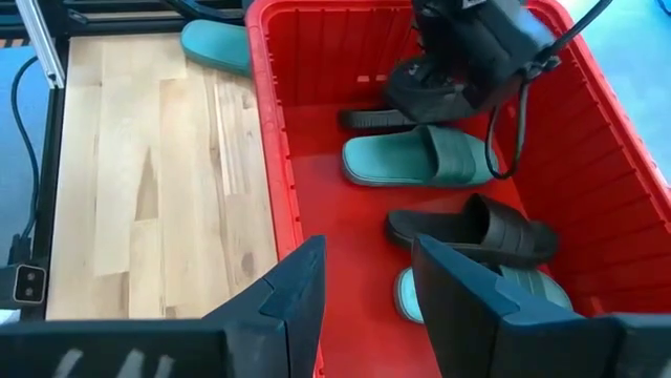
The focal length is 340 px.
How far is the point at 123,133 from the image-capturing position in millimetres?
549

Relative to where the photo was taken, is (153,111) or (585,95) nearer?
(585,95)

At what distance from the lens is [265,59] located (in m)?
0.38

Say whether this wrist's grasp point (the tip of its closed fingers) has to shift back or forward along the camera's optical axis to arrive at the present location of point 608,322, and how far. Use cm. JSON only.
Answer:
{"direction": "back", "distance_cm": 7.1}

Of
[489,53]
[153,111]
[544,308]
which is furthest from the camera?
[153,111]

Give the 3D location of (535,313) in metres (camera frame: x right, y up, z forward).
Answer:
(0.034, -0.022, 0.060)

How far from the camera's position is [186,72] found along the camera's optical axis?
0.61m

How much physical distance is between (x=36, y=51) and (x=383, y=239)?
63.4 centimetres

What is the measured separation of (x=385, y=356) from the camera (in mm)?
455

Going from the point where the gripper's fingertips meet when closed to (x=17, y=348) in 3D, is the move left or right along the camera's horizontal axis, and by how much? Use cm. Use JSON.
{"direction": "left", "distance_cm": 4.3}

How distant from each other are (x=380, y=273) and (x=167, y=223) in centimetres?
32.1

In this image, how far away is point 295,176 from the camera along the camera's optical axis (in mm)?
536

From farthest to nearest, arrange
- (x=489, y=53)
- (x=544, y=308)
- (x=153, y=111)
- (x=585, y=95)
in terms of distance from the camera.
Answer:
1. (x=153, y=111)
2. (x=585, y=95)
3. (x=489, y=53)
4. (x=544, y=308)

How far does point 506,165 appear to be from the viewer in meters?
0.60

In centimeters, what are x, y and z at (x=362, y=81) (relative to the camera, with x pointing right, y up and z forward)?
(3.6, 18.1, 56.5)

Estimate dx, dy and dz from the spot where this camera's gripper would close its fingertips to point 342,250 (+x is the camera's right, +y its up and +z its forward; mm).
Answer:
(-8, -69, 393)

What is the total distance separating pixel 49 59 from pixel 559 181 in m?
0.83

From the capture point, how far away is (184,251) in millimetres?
486

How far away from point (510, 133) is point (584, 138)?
0.14 meters

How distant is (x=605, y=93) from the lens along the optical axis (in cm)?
42.0

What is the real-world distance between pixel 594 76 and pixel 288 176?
40.9 centimetres

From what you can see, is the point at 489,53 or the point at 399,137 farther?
the point at 399,137

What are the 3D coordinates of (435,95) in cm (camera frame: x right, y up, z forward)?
(11.2, 11.2, 40.1)

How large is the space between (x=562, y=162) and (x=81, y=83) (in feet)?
2.57

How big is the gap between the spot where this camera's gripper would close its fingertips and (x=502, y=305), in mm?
50

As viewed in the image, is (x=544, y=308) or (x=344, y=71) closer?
(x=544, y=308)

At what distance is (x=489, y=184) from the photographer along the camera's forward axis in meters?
0.58
